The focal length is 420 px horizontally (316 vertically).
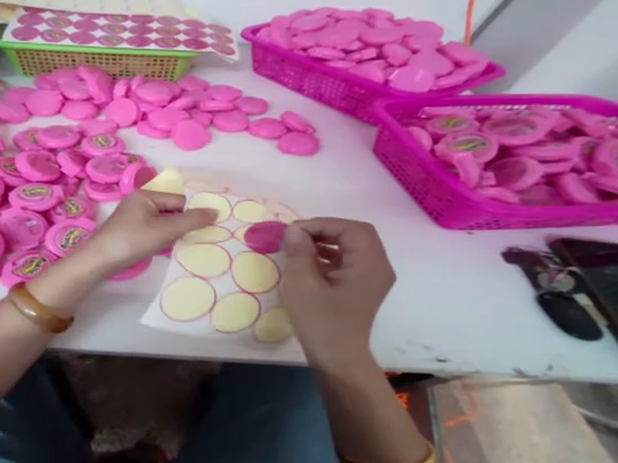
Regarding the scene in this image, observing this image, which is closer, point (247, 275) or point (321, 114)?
point (247, 275)

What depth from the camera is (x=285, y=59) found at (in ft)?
2.259

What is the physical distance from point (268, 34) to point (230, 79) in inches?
4.31

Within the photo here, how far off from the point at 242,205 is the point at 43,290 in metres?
0.196

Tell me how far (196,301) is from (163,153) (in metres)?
0.337

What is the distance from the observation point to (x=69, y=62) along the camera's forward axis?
542 millimetres

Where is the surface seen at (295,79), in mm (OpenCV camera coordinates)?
(-20, -337, 719)

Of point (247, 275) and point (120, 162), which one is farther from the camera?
point (120, 162)

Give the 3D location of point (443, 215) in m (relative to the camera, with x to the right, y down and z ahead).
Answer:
(0.138, -0.026, 0.562)

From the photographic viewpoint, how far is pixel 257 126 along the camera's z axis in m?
0.613

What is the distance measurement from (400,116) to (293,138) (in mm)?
136

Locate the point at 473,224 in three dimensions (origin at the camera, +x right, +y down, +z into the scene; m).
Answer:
(0.164, -0.014, 0.557)

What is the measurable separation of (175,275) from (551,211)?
0.398m

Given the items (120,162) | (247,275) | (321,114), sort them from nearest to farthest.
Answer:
1. (247,275)
2. (120,162)
3. (321,114)

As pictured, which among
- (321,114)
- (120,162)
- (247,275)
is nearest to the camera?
(247,275)

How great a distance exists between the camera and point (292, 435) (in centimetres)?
48.9

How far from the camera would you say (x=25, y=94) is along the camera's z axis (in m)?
0.500

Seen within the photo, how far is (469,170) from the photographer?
503 millimetres

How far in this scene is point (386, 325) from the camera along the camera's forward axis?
44.7 centimetres

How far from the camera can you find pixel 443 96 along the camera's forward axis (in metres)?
0.651

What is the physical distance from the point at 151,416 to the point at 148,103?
904 millimetres

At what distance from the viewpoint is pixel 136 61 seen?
23.06 inches
